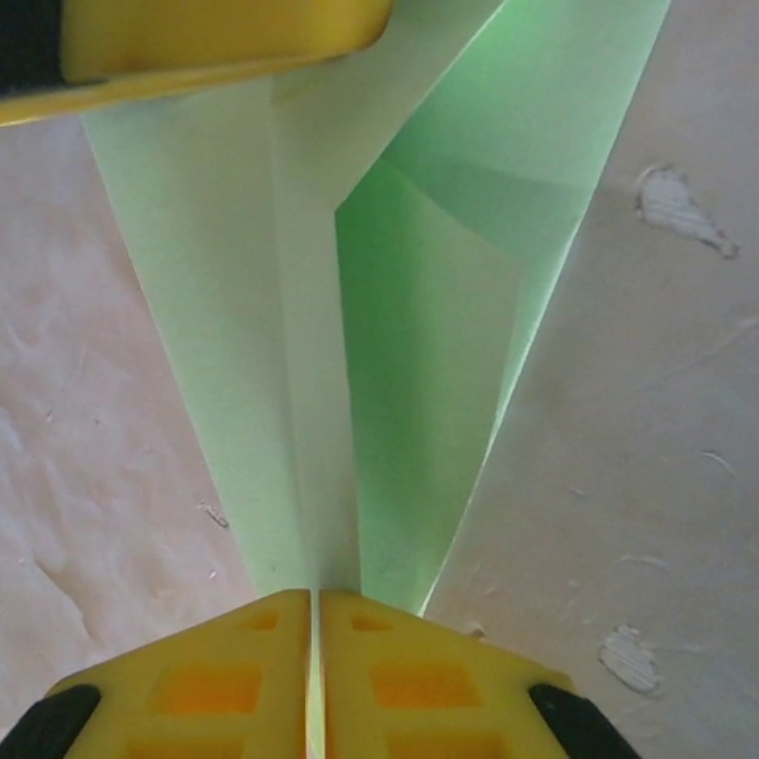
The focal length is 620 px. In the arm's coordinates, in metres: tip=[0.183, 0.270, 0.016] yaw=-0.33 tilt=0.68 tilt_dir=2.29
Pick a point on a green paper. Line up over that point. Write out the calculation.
Green paper: at (283, 364)
Going straight down, the gripper lands at: (347, 599)
Offset right in the picture ~ -0.012 m
Offset up in the picture ~ 0.037 m
Picture right, in the arm's axes = (cos(yaw), sin(yaw)) = (cos(-0.33), sin(-0.33)) = (0.946, -0.324)
Picture up, in the arm's axes = (-sin(yaw), cos(yaw)) = (0.324, 0.946)
Move = offset right * picture right + offset up * picture up = -0.012 * (0.946, -0.324) + 0.037 * (0.324, 0.946) = (0.001, 0.039) m
Target = tip + move = (0.183, 0.270) + (0.001, 0.039) = (0.184, 0.309) m
Length of the move = sqrt(0.001**2 + 0.039**2) = 0.039 m
Already lined up (within 0.02 m)? 0.039 >= 0.02, so no
